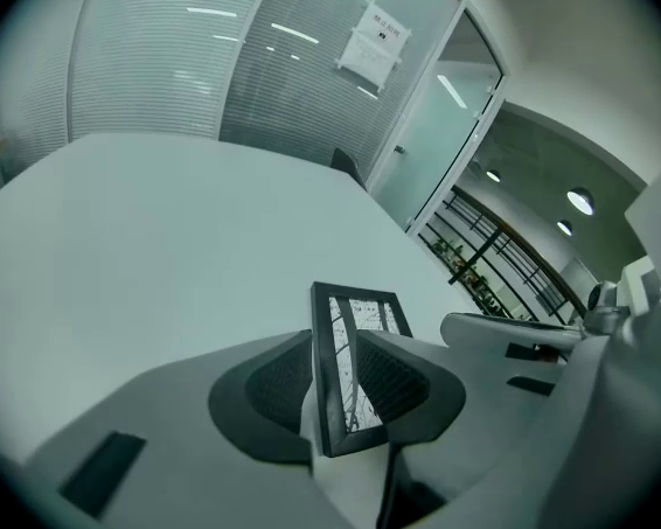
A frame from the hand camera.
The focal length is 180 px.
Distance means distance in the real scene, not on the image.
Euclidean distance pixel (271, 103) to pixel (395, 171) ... 2001 mm
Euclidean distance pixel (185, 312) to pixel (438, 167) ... 2365 mm
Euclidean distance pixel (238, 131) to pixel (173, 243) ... 1060 mm
